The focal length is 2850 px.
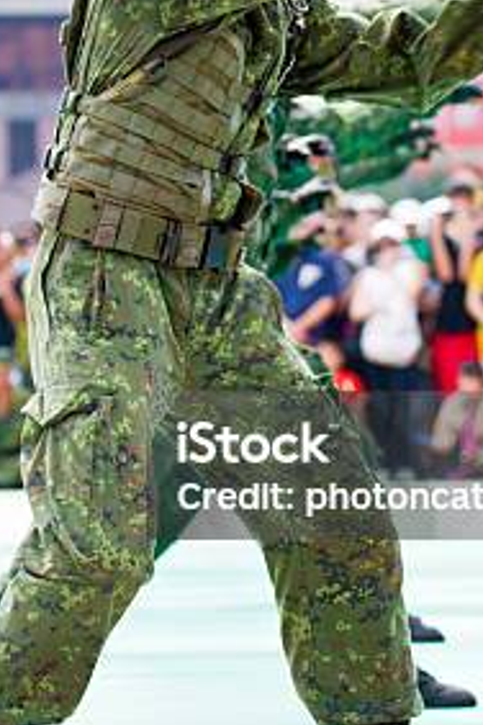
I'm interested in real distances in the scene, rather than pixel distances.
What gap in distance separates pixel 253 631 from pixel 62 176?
3.46 metres

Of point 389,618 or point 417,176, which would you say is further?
point 417,176

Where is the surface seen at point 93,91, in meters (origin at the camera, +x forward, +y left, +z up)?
(3.85, 0.20, 0.37)

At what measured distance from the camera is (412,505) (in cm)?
1112

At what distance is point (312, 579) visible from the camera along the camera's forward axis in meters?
3.88

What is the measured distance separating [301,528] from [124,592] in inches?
11.4

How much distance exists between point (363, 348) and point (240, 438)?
8.24 meters

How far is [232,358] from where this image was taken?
388 cm

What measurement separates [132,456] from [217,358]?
0.85 feet

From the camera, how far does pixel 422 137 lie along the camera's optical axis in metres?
6.23

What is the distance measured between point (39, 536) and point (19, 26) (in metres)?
59.0

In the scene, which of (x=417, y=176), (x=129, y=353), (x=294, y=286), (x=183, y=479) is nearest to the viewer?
(x=129, y=353)

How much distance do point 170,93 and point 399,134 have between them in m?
2.44

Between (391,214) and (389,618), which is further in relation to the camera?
(391,214)

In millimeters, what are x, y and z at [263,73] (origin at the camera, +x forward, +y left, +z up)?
(3896, -30, 395)

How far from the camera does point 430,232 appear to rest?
12161 mm

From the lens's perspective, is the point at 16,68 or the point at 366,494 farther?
the point at 16,68

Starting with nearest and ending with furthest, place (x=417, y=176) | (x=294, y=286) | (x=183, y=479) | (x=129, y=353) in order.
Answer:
(x=129, y=353) < (x=183, y=479) < (x=294, y=286) < (x=417, y=176)

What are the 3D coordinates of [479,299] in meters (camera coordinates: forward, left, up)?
(12.05, -1.00, 0.27)

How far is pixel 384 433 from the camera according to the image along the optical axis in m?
11.9

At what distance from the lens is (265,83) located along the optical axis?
391cm

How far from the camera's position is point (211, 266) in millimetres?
3859

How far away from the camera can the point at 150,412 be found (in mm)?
3724
